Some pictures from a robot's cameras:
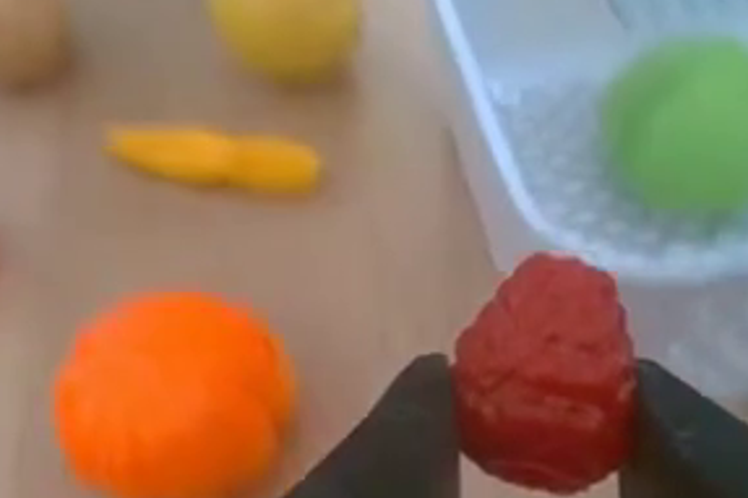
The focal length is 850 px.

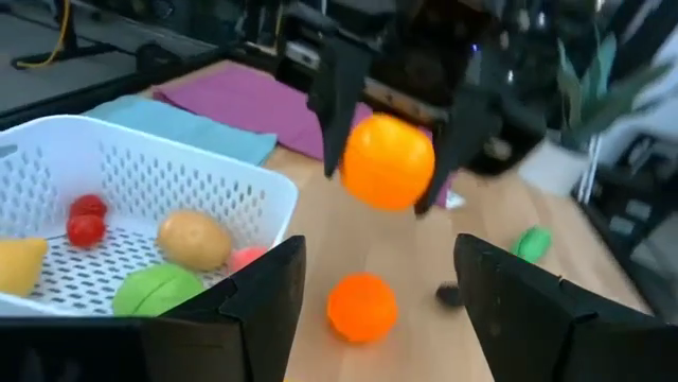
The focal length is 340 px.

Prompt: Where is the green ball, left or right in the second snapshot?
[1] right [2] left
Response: 2

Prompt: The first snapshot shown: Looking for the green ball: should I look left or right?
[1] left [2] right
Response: 2

